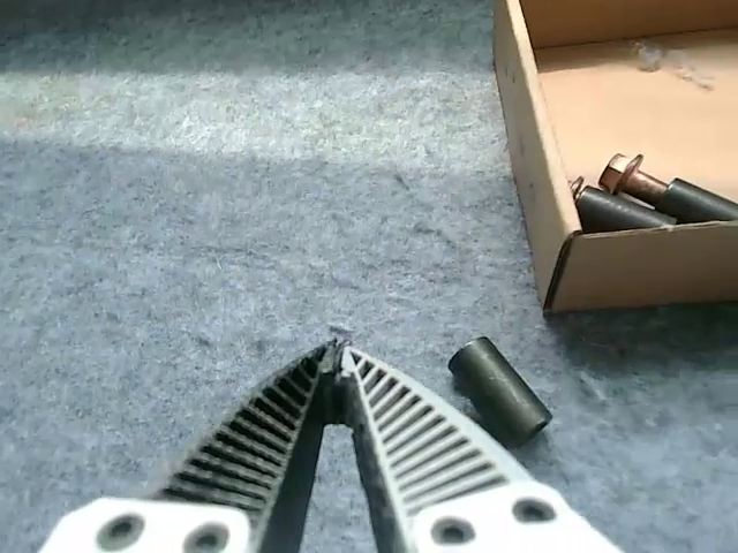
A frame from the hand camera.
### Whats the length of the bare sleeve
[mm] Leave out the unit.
35

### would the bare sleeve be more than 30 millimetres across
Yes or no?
No.

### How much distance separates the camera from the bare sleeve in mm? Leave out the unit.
168

